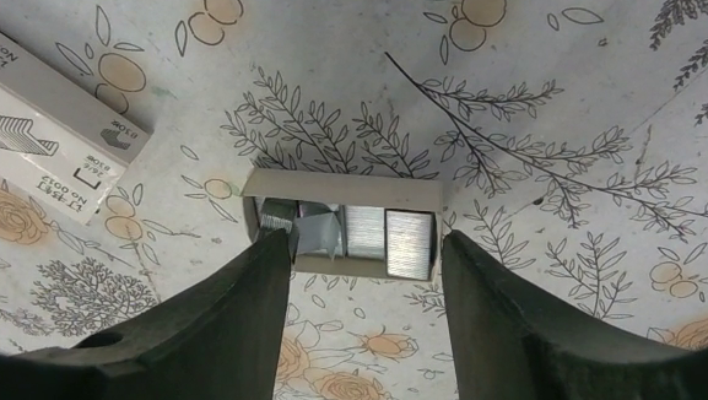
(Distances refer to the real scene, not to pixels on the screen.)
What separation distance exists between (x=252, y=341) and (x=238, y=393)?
1.2 cm

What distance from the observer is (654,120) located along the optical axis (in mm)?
130

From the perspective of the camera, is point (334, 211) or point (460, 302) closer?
point (460, 302)

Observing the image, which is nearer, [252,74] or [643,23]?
[643,23]

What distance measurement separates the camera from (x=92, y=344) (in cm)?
7.3

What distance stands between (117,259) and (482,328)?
0.15 m

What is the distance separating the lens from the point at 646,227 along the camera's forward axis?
0.501 feet

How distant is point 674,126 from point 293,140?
0.10 metres

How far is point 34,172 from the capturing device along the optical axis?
0.15m

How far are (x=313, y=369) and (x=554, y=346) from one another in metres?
0.17

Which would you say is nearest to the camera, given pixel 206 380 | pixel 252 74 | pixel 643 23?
pixel 206 380

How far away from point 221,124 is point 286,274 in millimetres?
45

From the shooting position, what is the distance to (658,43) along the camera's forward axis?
0.385ft

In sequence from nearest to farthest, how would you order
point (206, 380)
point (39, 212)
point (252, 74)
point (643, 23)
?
1. point (206, 380)
2. point (643, 23)
3. point (252, 74)
4. point (39, 212)

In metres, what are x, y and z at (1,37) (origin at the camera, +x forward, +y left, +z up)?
(0.136, 0.091, 0.042)

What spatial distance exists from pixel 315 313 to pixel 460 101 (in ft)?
0.34

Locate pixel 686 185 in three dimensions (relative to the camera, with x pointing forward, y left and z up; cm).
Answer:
(14.2, -9.1, 0.4)

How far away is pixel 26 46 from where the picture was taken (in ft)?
0.46

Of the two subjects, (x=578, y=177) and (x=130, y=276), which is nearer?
(x=578, y=177)

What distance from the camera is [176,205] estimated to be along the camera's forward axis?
0.17 metres

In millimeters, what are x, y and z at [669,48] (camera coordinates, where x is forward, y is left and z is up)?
(118, -72, 35)

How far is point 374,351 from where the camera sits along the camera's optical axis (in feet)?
0.69

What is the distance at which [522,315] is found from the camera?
0.08 meters
